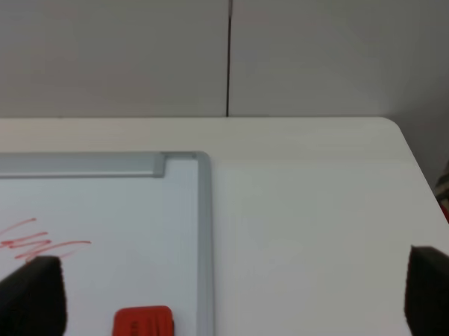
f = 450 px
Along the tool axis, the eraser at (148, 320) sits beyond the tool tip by 24.1 centimeters.
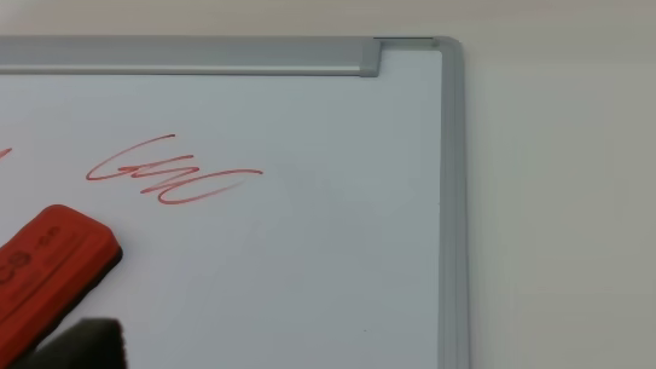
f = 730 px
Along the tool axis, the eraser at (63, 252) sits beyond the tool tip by 28.1 centimeters.
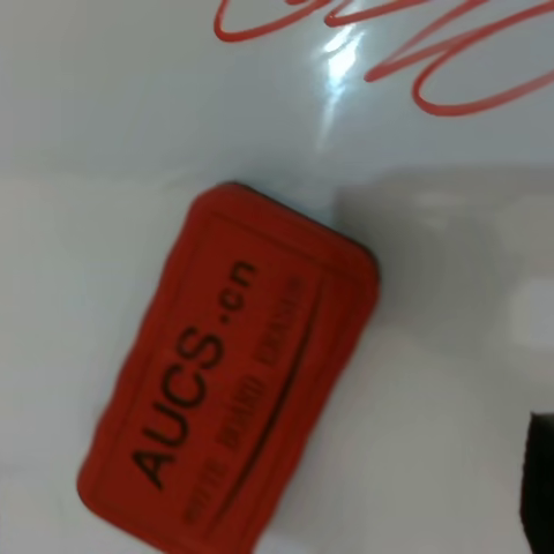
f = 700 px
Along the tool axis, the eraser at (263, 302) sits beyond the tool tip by 8.7 centimeters.
